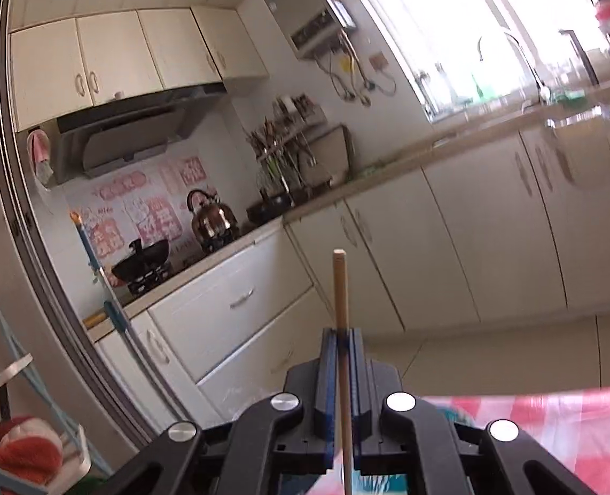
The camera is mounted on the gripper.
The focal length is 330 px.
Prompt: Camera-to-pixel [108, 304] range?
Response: Depth: 0.68 m.

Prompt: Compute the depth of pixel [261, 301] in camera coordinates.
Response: Looks like 1.43 m.

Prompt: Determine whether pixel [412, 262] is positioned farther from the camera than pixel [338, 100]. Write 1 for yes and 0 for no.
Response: 0

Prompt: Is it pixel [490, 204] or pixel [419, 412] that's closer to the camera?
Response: Should be pixel [419, 412].

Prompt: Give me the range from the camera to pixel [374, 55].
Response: I'd estimate 1.48 m.

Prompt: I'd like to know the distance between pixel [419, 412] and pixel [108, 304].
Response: Around 0.80 m.

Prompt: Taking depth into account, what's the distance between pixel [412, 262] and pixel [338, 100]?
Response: ~1.03 m

